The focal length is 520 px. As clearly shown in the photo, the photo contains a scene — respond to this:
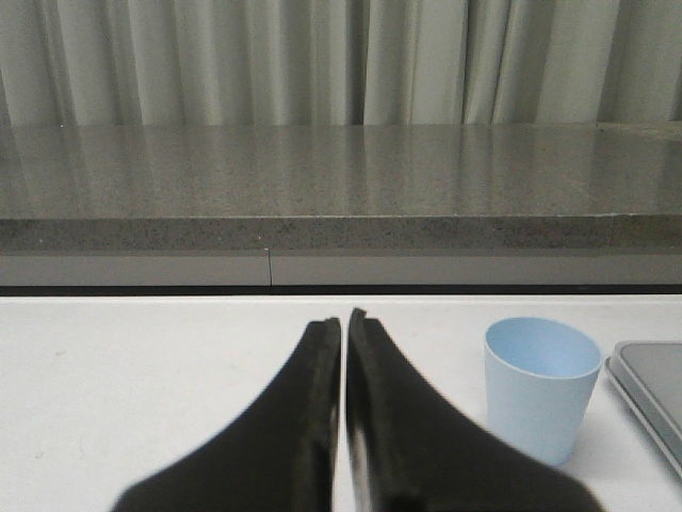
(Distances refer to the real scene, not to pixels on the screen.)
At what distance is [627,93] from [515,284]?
0.823m

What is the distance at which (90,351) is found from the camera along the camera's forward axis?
503mm

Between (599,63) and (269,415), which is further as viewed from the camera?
(599,63)

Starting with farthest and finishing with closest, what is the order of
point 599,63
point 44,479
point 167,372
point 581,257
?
1. point 599,63
2. point 581,257
3. point 167,372
4. point 44,479

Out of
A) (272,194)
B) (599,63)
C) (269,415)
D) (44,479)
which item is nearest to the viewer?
(269,415)

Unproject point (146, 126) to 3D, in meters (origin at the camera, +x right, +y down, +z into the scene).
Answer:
(-0.437, -0.237, 1.177)

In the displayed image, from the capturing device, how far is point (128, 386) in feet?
1.482

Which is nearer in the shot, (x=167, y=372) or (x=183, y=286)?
(x=167, y=372)

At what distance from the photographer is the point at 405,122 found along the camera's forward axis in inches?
47.03

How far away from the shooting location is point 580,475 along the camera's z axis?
35.7 centimetres

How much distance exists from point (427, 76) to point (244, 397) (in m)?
0.879

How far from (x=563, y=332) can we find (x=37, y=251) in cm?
54.8

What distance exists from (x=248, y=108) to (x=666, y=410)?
103.3 cm

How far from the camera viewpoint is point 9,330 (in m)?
0.539

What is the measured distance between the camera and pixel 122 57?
1.155 metres

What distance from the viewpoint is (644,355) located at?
0.422m

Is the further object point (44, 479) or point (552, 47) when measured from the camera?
point (552, 47)

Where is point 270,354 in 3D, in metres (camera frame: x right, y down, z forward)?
(-0.068, 0.115, 0.494)

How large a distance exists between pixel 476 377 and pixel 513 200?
23.9 centimetres

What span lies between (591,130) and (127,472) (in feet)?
3.267

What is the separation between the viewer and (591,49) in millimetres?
1117

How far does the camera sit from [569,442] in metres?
0.354

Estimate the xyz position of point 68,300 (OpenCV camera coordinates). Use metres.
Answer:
(-0.311, 0.077, 0.600)
